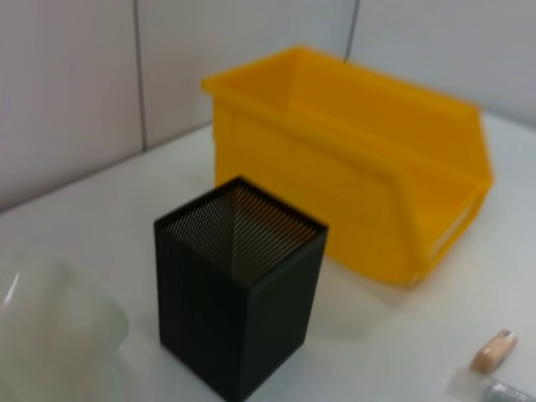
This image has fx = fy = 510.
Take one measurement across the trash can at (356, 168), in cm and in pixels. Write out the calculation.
Real span ≈ 23.7 cm
Opposite edges: (213, 120), (478, 210)
Span in the image = √((478 - 213)² + (210 - 120)²) = 280 px
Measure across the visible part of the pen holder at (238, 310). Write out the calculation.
Real span ≈ 12.6 cm
Opposite edges: (169, 350), (294, 208)
Span in the image = √((294 - 169)² + (350 - 208)²) = 189 px
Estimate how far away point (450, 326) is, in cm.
38.4
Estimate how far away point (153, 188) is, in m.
0.489
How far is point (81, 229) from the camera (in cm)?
43.0
